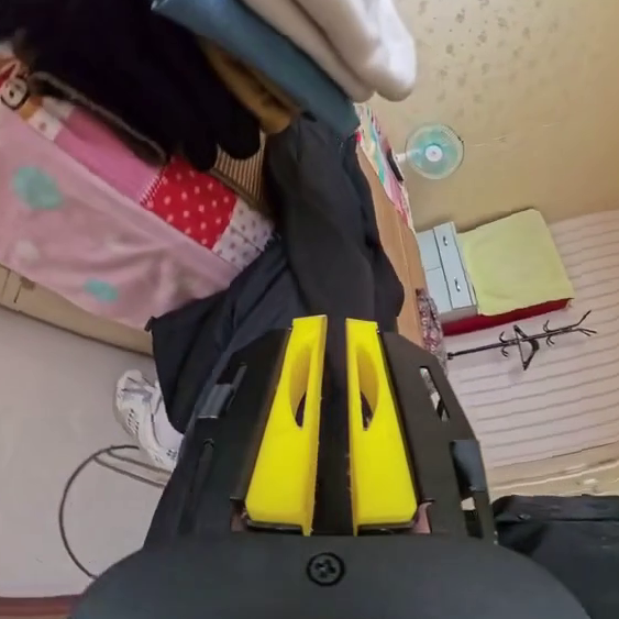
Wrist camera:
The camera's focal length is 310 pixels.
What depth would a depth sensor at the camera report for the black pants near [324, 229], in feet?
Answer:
1.9 feet
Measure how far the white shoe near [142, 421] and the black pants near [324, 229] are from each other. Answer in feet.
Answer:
2.4 feet
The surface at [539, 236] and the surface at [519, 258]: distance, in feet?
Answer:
1.3 feet
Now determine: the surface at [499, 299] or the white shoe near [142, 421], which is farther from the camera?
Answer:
the surface at [499, 299]
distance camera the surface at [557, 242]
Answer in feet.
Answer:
10.6 feet
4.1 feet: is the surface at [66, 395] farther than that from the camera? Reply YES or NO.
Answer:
NO
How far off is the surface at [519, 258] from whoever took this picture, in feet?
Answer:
10.3 feet
